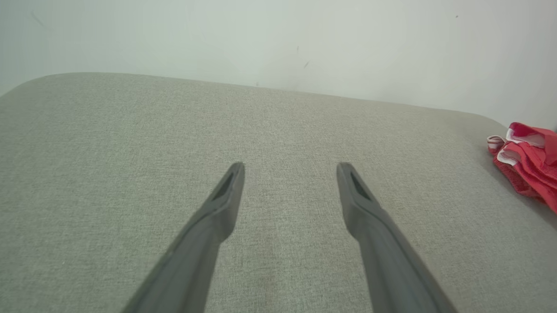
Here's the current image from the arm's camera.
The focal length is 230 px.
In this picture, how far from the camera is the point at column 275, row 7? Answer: 49.1 cm
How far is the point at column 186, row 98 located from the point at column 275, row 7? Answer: 31.2 cm
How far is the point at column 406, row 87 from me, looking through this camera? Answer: 68.1 cm
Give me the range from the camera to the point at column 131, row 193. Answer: 21.0 cm
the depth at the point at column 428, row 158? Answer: 33.2 cm
